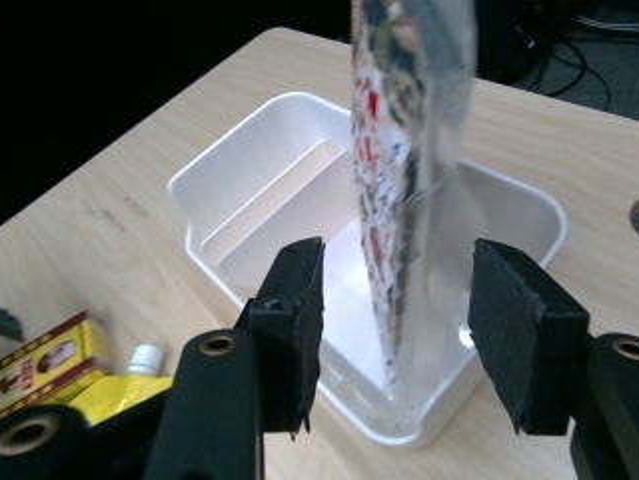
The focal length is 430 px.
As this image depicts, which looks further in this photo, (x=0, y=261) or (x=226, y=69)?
(x=226, y=69)

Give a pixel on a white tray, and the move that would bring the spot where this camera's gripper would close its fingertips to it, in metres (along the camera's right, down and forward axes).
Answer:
(262, 171), offset (-0.062, -0.063, 0.236)

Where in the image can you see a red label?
(372, 103)

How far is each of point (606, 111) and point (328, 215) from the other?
127.8cm

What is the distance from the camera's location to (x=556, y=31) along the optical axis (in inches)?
55.30

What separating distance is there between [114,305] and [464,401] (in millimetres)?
302

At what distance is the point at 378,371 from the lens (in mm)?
276

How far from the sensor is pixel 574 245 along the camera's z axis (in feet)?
0.937

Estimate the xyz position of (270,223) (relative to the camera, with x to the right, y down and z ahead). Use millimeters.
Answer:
(-33, -12, 298)

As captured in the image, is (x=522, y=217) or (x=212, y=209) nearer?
(x=522, y=217)

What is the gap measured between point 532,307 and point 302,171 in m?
0.273

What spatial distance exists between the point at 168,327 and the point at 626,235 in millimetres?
344

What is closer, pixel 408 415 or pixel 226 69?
pixel 408 415

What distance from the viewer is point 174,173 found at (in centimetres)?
48.2

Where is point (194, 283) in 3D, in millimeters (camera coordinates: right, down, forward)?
(-104, 36, 374)

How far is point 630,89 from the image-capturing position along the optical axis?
124.0 cm

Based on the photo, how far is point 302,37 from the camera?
1.910ft

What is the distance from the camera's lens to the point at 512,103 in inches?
15.24

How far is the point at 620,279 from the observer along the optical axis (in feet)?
0.858
